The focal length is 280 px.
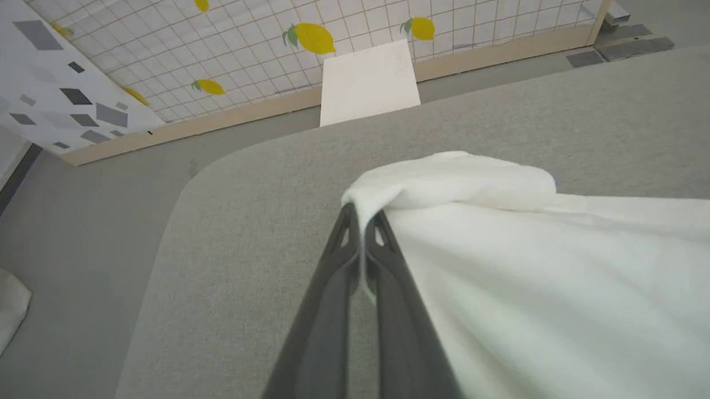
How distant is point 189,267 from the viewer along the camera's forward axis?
25.9cm

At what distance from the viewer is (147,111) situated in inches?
32.77

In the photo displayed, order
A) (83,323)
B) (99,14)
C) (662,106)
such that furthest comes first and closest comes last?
(83,323)
(99,14)
(662,106)

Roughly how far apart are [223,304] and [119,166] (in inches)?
44.11

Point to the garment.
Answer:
(529,270)

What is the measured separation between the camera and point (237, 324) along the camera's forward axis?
0.691 ft

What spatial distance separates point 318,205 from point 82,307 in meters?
0.950

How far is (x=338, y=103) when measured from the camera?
0.630m

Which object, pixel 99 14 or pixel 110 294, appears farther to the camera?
pixel 110 294

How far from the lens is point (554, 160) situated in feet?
0.656

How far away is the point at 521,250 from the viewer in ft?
0.468

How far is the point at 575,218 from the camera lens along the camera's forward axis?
16.2 centimetres

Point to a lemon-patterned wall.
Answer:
(272, 42)

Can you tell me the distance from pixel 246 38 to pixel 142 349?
2.226 feet

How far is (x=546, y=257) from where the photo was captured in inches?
5.58

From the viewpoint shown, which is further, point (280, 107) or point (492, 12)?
point (280, 107)

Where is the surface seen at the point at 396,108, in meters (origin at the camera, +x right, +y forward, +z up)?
(0.085, 0.564, 0.187)

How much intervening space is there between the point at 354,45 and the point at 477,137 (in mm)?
576

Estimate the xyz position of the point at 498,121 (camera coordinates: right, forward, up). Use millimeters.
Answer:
(122, 235, 67)
